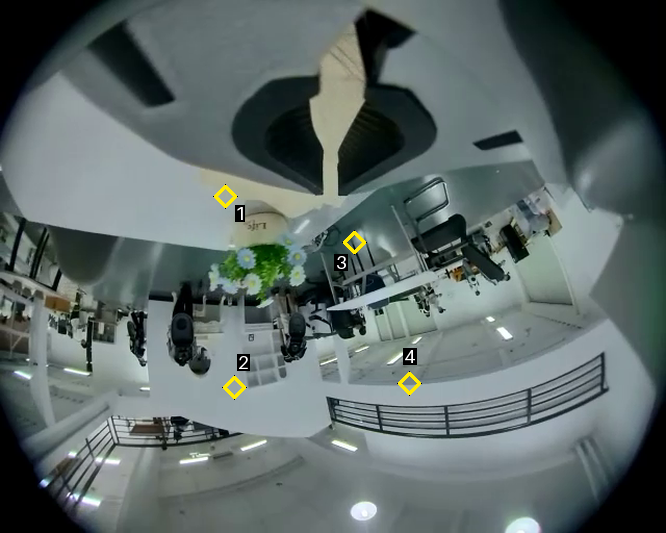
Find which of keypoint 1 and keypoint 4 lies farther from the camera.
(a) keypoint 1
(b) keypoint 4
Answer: b
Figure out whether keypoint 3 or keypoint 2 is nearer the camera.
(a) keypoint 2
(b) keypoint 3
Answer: b
